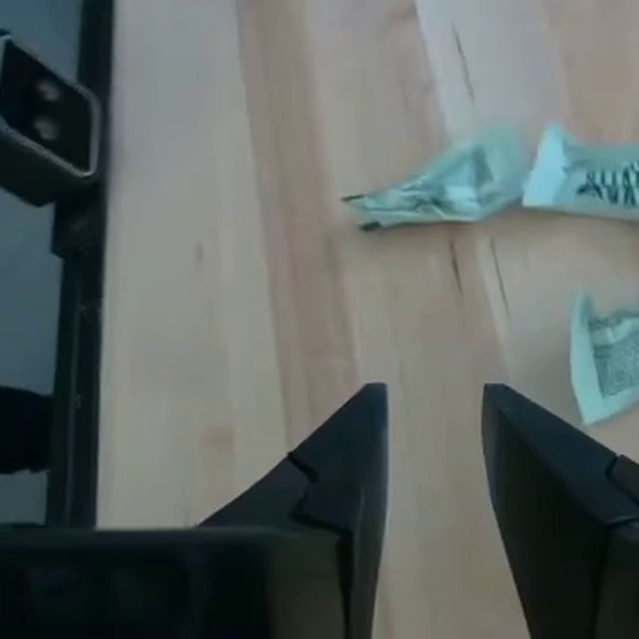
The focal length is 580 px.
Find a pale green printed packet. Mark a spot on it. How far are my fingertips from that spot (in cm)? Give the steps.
Where the fingertips would meet: at (448, 415), depth ≈ 10.9 cm
Pale green printed packet: at (469, 183), depth ≈ 18.2 cm
Ahead = object depth − fingertip depth = 18.2 − 10.9 = 7.3 cm
Right of the fingertips ≈ 1.4 cm
Down from the fingertips ≈ -6.0 cm
Straight-line distance = √(ahead² + right² + down²) = √(7.3² + 1.4² + (-6.0)²) = 9.6 cm
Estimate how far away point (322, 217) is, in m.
0.200
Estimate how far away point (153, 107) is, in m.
0.244
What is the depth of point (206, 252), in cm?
21.0
